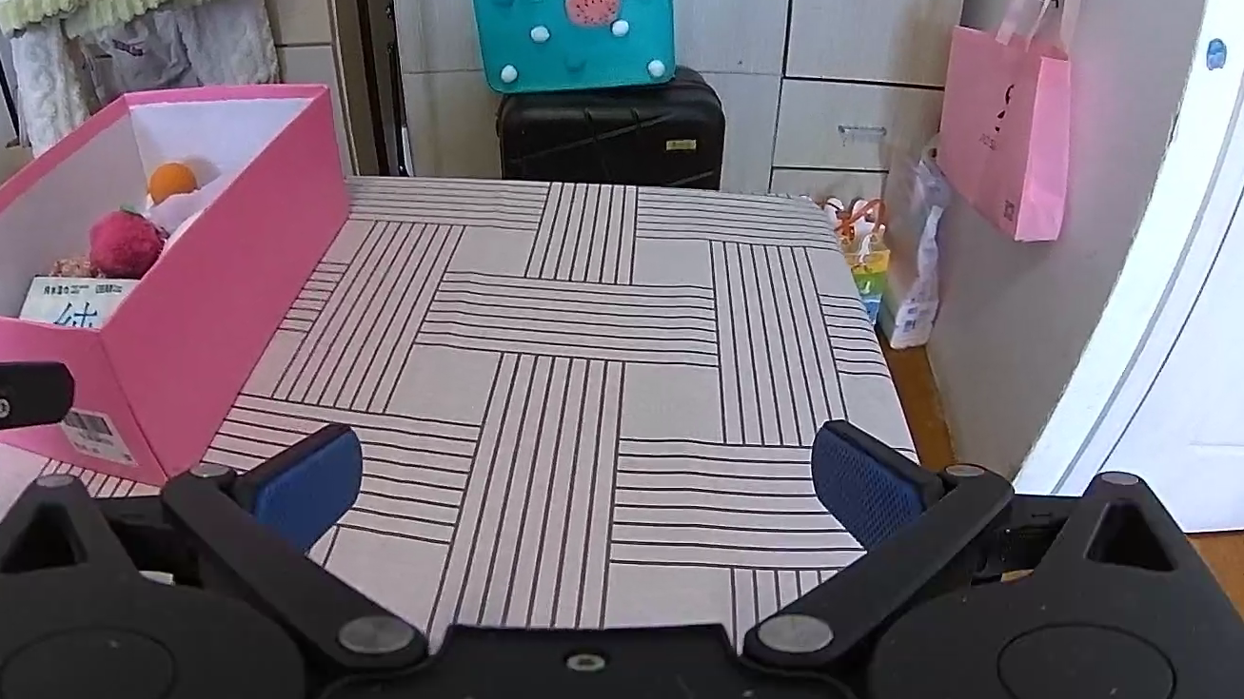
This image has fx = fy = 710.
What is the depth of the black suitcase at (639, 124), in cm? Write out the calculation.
Real size ≈ 34.6 cm
Endpoints: (498, 118), (724, 129)
Apparent size = sqrt((724 - 498)^2 + (129 - 118)^2) = 226 px
Depth = focal length * real size / apparent size = 710 * 34.6 / 226 = 108.7 cm
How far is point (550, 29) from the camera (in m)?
1.012
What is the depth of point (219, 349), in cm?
35.0
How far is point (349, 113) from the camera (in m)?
1.419
